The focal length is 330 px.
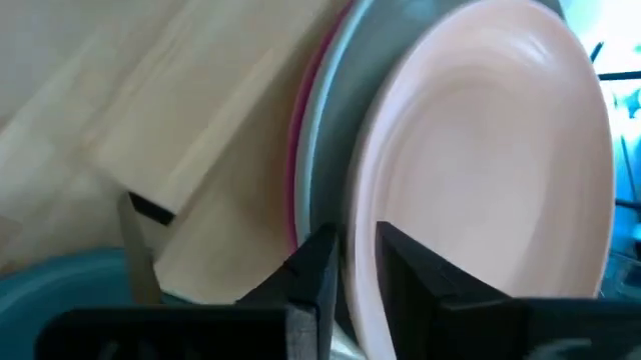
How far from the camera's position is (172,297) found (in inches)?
4.66

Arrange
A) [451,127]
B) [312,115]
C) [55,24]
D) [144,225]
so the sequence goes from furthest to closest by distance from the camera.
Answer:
[144,225] > [55,24] > [451,127] > [312,115]

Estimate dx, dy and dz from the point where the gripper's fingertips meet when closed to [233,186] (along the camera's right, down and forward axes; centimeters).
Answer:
(-4.6, -1.6, 1.5)

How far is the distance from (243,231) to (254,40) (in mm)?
193

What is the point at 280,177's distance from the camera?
0.441ft

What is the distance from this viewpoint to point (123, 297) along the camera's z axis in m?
0.24

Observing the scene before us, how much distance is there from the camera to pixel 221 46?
25.1cm

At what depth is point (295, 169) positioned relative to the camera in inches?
4.05

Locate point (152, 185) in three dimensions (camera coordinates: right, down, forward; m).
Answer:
(-0.129, 0.004, 0.241)

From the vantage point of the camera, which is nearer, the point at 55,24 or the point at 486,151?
the point at 486,151

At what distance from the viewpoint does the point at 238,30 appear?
256 millimetres

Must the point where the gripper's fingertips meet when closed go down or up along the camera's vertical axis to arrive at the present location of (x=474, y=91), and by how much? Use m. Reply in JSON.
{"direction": "up", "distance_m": 0.060}

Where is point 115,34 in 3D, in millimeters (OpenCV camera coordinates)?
(-139, -97, 212)

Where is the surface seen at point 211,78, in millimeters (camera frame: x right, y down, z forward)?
(-88, -79, 251)

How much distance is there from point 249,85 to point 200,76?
0.04 metres

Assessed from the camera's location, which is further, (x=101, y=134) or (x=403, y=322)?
(x=101, y=134)

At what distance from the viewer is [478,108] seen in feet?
0.51

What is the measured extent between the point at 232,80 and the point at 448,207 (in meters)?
0.19

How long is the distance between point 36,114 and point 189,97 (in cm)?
9.1

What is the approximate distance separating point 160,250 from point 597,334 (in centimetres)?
12.1

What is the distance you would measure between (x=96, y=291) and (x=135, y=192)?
7.3 cm

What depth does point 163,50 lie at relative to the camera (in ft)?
0.75

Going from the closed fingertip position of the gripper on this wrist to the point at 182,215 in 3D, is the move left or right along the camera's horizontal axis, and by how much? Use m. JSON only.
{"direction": "left", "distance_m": 0.064}

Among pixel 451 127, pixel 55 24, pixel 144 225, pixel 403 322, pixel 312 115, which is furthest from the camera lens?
pixel 144 225

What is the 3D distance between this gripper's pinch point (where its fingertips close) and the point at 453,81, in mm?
83

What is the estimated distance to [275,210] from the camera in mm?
135
